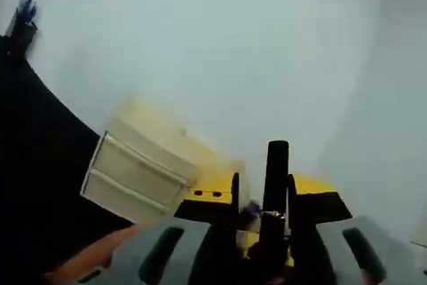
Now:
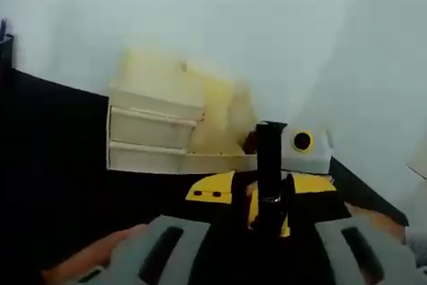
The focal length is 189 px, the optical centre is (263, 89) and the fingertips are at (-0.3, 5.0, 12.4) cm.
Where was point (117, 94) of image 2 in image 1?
[115, 123]
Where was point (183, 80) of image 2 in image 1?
[180, 141]
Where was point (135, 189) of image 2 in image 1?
[103, 225]
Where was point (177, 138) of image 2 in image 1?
[162, 191]
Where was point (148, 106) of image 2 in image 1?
[142, 146]
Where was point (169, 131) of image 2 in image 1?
[155, 181]
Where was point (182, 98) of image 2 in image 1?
[177, 152]
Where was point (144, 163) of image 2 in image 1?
[120, 206]
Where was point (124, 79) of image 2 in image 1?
[125, 112]
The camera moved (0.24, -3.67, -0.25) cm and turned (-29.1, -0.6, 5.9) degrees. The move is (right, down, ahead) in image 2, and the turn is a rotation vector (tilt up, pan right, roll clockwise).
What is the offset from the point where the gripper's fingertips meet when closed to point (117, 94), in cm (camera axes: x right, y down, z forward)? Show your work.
Match in image 1: (115, 123)
Lens distortion: too large to triangulate
Depth ≈ 17.2 cm
Right of the camera ≈ -17.0 cm
Down from the camera ≈ 0.6 cm
Offset = (right, down, depth) - fingertips = (-17.0, 0.6, 17.2) - (-0.3, 5.0, 12.4) = (-16.7, -4.4, 4.8) cm
Between the fingers? no
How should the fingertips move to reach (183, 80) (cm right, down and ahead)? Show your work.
Match in image 1: (180, 141)
Lens distortion: too large to triangulate
Depth ≈ 31.9 cm
Right of the camera ≈ -14.4 cm
Down from the camera ≈ -1.6 cm
Offset = (right, down, depth) - fingertips = (-14.4, -1.6, 31.9) - (-0.3, 5.0, 12.4) = (-14.1, -6.6, 19.5) cm
Between the fingers? no
